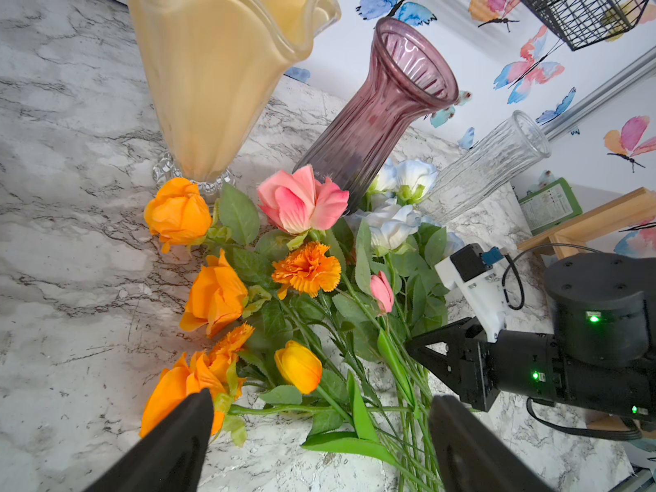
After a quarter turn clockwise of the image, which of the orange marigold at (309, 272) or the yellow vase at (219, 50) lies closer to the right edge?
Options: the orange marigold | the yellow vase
the yellow vase
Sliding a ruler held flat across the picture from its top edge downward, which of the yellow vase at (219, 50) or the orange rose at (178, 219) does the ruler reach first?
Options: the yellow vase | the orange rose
the yellow vase
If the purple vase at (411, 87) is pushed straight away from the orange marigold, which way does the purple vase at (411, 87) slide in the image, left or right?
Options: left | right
right
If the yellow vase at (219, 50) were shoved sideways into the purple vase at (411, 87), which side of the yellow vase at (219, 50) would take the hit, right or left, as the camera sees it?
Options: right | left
right
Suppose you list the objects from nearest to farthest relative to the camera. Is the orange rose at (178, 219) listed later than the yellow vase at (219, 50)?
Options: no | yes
yes
